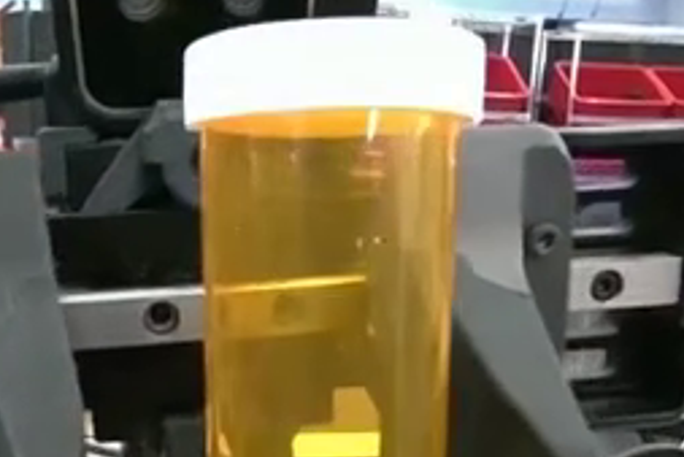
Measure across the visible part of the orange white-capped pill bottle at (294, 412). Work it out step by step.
Physical span: about 2.2 cm
Edges: (206, 412), (447, 412)
Apparent span = 447 - 206 = 241 px
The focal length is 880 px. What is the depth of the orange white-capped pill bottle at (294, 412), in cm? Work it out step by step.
Distance from the camera = focal length * physical span / apparent span = 880 * 2.2 / 241 = 8.0 cm
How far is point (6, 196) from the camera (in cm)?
12.4
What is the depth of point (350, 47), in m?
0.07
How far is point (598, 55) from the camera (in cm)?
464.1
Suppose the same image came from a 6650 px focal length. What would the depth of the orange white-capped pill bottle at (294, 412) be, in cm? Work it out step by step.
Distance from the camera = focal length * physical span / apparent span = 6650 * 2.2 / 241 = 60.7 cm
